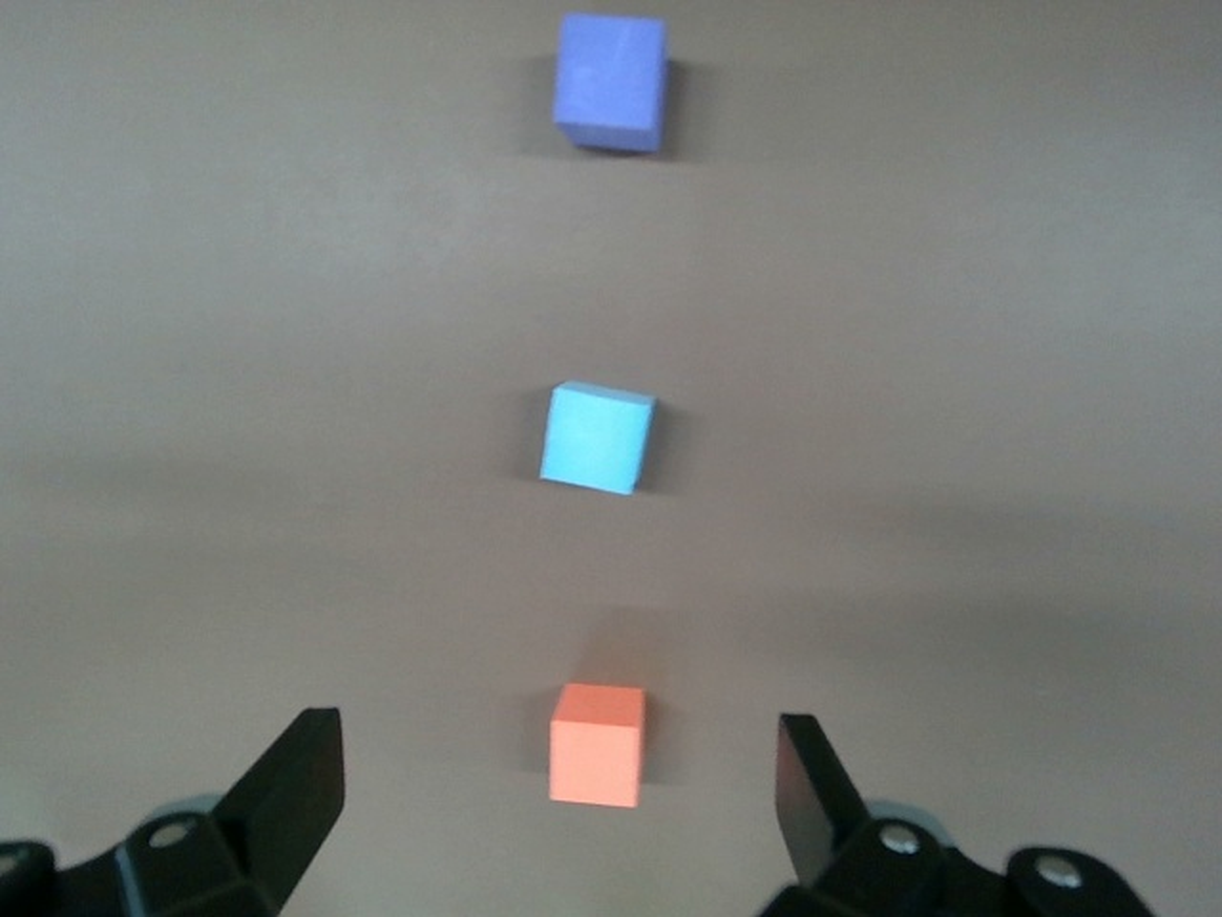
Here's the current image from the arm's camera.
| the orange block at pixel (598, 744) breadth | 65 mm |
